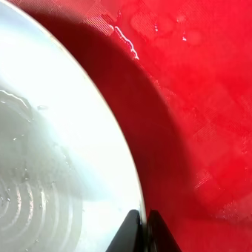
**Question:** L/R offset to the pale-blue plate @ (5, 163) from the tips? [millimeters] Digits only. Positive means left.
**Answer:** 64

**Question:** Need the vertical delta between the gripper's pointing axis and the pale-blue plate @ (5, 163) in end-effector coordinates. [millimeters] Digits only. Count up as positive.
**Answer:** 12

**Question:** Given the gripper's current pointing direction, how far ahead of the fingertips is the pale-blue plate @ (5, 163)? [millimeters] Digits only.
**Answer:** 23

